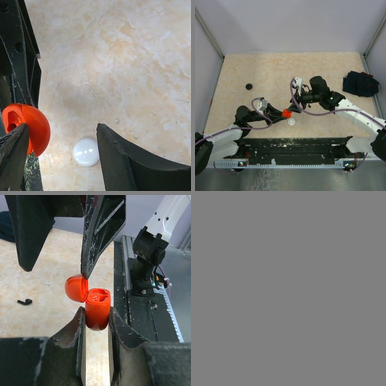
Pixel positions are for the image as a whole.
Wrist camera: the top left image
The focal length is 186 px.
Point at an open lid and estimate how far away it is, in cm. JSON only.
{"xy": [35, 126], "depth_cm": 15.0}
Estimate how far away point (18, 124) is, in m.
0.16
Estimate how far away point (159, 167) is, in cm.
6.4
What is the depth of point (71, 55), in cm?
40.9
